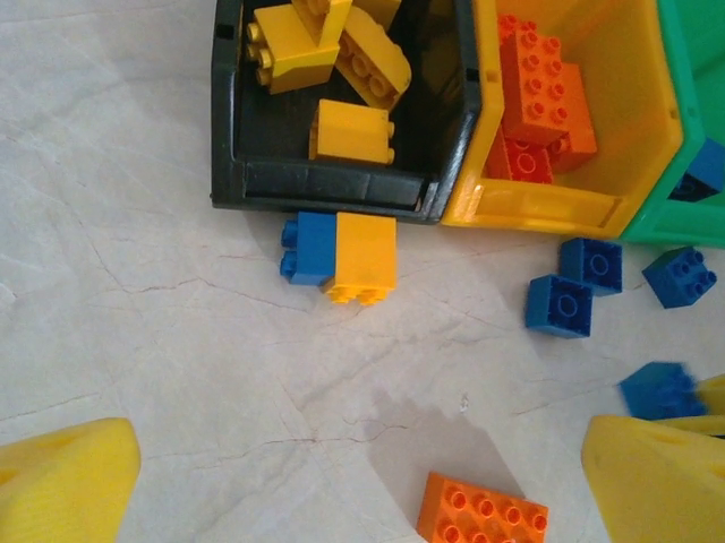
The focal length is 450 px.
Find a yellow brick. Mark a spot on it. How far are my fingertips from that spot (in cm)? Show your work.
Where the fingertips would meet: pixel (359, 441), depth: about 9.3 cm
Yellow brick: pixel (374, 65), depth: about 24.9 cm
Ahead = object depth - fingertip depth = 24.9 - 9.3 = 15.6 cm
Right of the fingertips: about 1.0 cm
Down from the fingertips: about -15.3 cm
Straight-line distance = sqrt(ahead^2 + right^2 + down^2) = sqrt(15.6^2 + 1.0^2 + (-15.3)^2) = 21.9 cm
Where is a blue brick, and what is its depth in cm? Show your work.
Pixel: (560, 300)
Opposite edges: (527, 302), (592, 310)
Size in the image = sqrt((592 - 527)^2 + (310 - 302)^2) = 65 px
True size: about 3.8 cm
Distance from the camera = focal length * true size / size in the image = 450 * 3.8 / 65 = 26.3 cm
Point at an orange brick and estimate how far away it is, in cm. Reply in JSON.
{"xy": [459, 511], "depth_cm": 22.2}
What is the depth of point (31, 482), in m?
0.065
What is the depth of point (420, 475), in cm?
24.1
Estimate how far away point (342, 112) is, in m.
0.235
